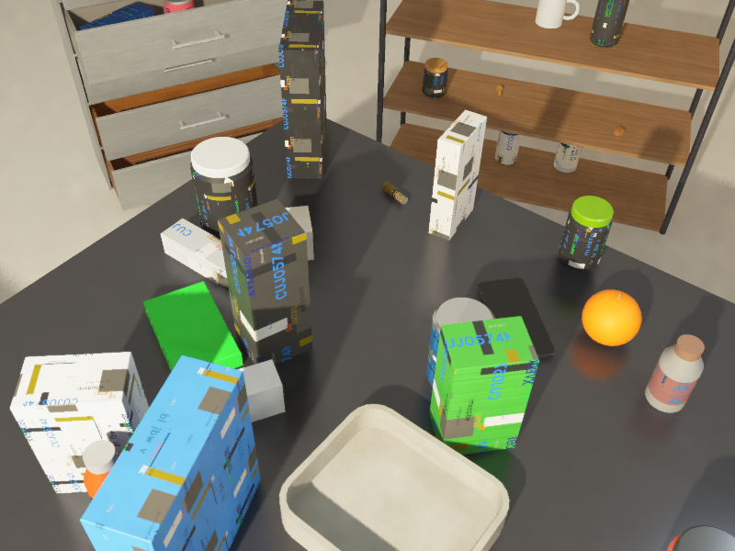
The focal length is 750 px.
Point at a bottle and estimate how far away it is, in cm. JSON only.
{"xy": [675, 375], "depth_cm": 87.7}
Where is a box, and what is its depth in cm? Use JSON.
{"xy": [303, 87], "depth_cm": 111.9}
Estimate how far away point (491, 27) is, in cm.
198.8
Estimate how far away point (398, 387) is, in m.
0.94
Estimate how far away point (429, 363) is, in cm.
92.7
